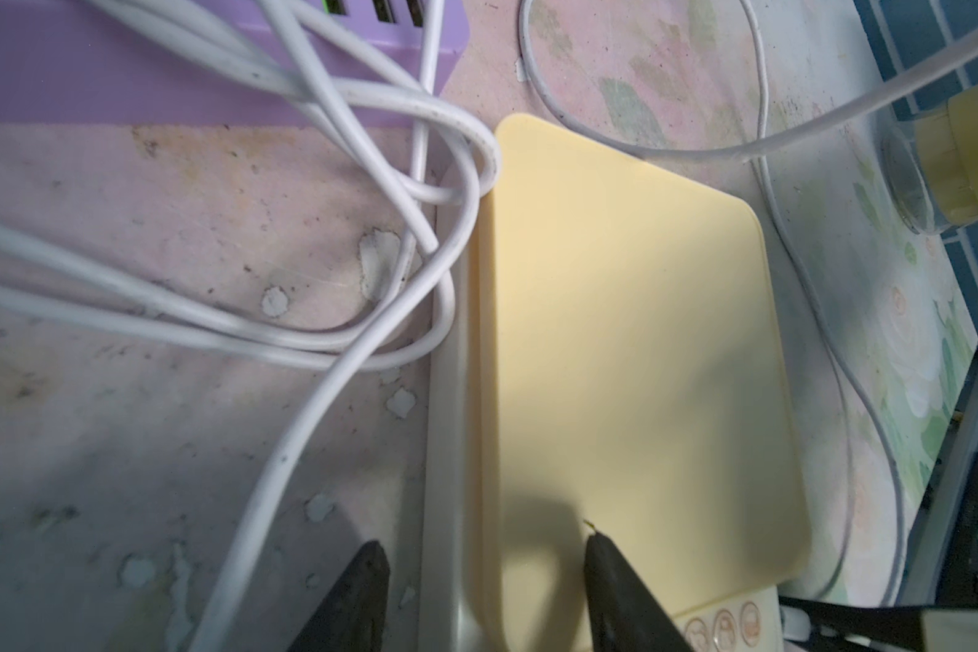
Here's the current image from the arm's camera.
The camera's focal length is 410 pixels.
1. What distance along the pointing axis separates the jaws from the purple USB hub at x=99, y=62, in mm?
26
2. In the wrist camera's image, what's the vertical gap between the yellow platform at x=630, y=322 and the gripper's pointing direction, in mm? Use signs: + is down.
-29
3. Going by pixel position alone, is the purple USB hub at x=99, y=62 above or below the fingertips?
above
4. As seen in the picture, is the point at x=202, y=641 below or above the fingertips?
below
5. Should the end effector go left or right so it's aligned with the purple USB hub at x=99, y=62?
left
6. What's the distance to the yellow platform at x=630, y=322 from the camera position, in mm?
123
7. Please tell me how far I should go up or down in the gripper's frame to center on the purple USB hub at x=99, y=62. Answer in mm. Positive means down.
-92
